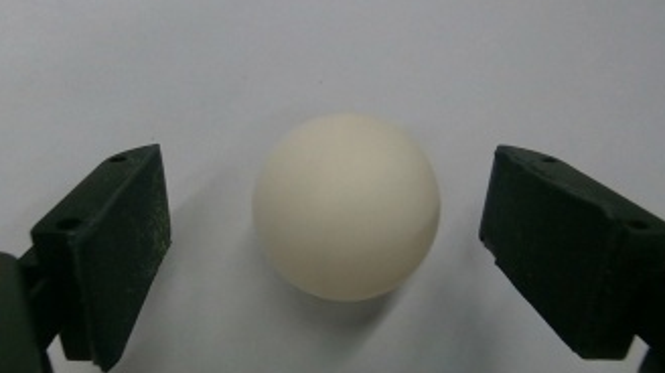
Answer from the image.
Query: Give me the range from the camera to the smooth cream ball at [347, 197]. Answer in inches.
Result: Approx. 3.2in.
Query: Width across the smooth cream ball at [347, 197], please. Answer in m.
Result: Approx. 0.038m.
